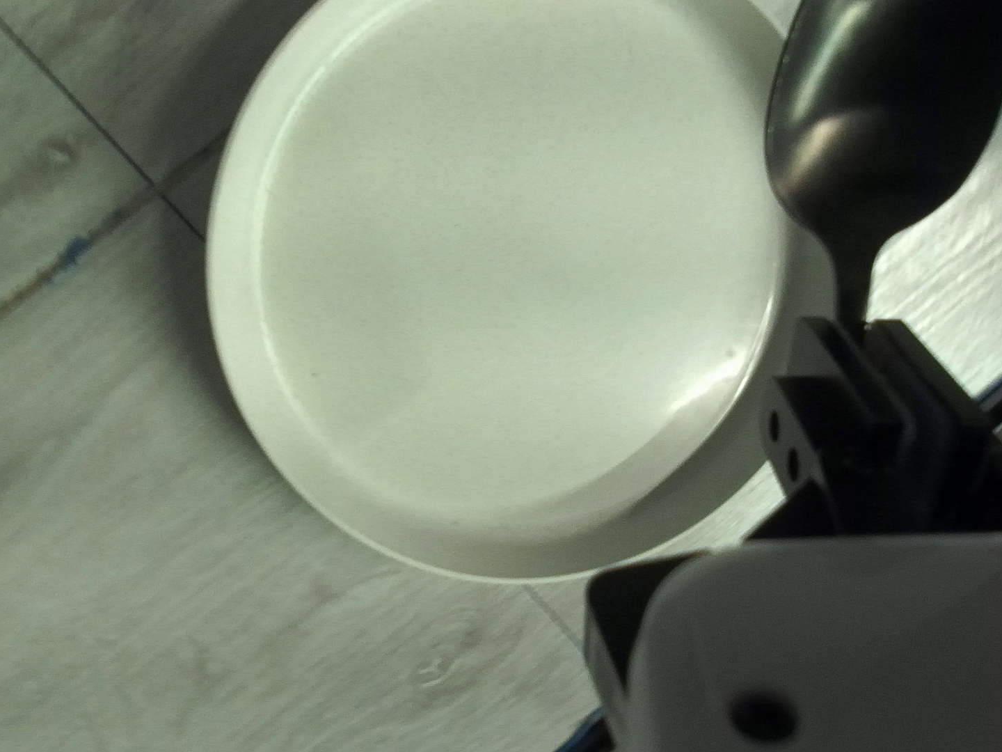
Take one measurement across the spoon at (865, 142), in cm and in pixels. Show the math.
Physical size ≈ 4.0 cm
Endpoints: (766, 117), (972, 170)
Apparent size = √((972 - 766)² + (170 - 117)²) = 213 px
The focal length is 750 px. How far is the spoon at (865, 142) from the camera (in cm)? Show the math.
Depth = focal length × physical size / apparent size = 750 × 4.0 / 213 = 14.1 cm
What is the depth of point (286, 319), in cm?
27.2
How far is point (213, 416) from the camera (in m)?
0.28
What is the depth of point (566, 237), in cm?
30.0
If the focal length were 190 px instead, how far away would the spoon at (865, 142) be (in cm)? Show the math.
Depth = focal length × physical size / apparent size = 190 × 4.0 / 213 = 3.6 cm
